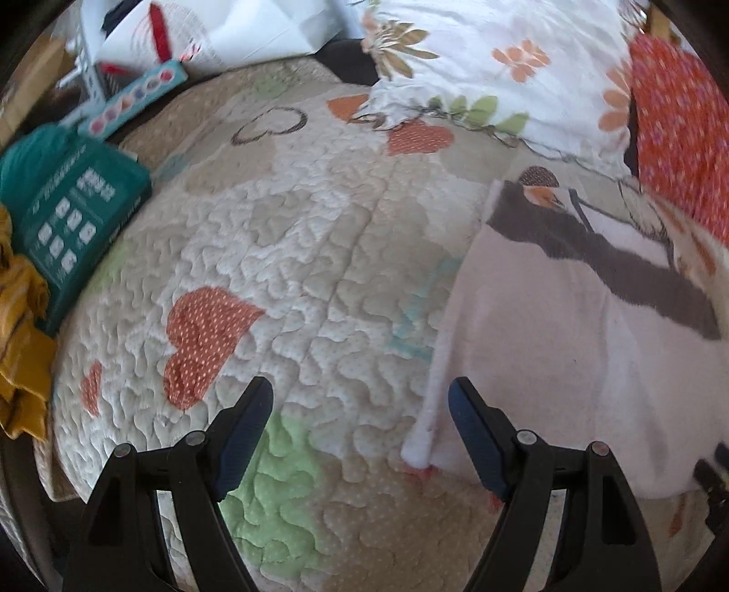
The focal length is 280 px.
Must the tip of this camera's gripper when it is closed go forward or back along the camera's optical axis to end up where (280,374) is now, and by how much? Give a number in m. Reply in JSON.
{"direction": "forward", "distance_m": 0.032}

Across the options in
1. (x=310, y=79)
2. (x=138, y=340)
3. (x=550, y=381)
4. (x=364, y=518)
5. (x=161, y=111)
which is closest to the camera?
(x=364, y=518)

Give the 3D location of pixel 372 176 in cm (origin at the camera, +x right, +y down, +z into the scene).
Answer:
(1.1, -12.8, 25.6)

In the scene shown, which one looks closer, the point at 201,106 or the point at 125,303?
the point at 125,303

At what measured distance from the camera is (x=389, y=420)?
0.149 m

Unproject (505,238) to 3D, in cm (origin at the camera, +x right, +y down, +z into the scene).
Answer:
(11.0, -5.1, 19.0)

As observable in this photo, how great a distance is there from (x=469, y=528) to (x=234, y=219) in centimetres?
29.5

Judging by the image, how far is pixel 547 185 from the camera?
0.250 metres

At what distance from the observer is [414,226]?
0.741 ft

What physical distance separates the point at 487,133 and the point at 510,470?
0.378 meters

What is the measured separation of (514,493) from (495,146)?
358mm

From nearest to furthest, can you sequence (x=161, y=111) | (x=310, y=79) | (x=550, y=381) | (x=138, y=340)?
(x=550, y=381) → (x=138, y=340) → (x=161, y=111) → (x=310, y=79)

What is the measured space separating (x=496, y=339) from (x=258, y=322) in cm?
15.2

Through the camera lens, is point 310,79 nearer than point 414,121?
No

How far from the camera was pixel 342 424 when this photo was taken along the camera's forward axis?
14.8 cm

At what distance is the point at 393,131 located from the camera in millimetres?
295

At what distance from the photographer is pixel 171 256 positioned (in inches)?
8.29

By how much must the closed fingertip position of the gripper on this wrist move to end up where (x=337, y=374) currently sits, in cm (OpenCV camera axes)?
(-1.4, 0.7, 3.5)

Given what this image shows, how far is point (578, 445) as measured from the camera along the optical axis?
0.118 m

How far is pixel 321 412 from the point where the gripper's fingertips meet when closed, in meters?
0.041

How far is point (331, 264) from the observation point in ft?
0.671

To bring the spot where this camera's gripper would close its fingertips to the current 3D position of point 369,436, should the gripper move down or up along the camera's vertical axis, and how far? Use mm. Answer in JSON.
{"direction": "down", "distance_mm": 38}

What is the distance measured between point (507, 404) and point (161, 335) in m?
0.242

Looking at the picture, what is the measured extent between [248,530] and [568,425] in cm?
19.9

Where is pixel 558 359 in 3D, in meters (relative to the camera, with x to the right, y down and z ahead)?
(0.124, 0.034, 0.143)

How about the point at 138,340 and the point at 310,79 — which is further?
the point at 310,79

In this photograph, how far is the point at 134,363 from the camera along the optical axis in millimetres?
163
